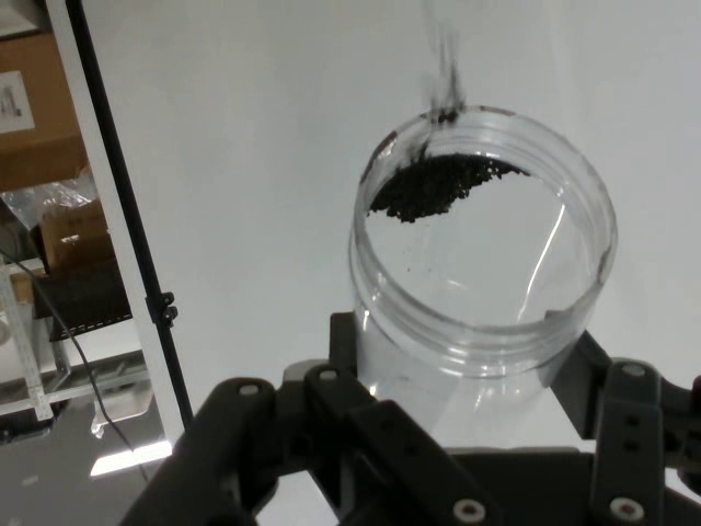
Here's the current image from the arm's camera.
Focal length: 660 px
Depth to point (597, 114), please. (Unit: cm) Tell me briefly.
About 97.8 cm.
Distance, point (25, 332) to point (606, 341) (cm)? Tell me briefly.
approx 245.1 cm
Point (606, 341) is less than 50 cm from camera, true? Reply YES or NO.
NO
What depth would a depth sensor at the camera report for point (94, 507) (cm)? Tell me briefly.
288.3 cm, roughly.
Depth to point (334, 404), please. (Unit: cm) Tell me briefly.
12.9 cm.
